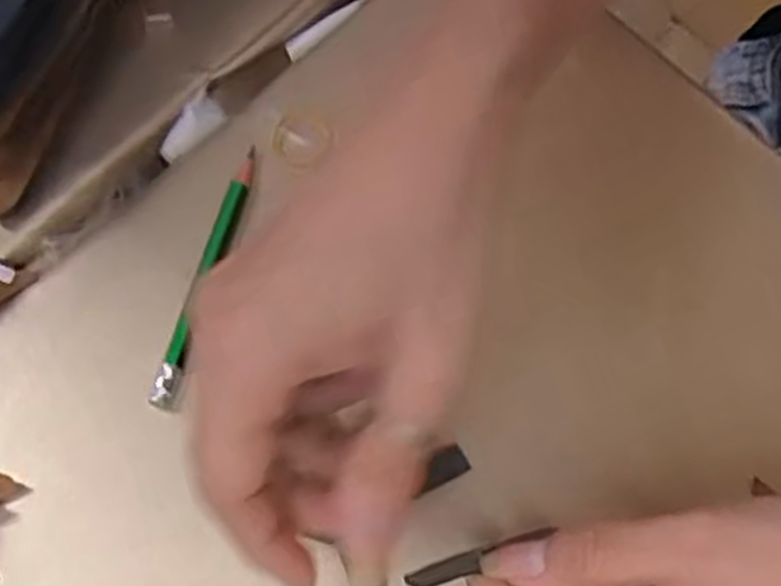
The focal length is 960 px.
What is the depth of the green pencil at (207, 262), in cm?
34.7
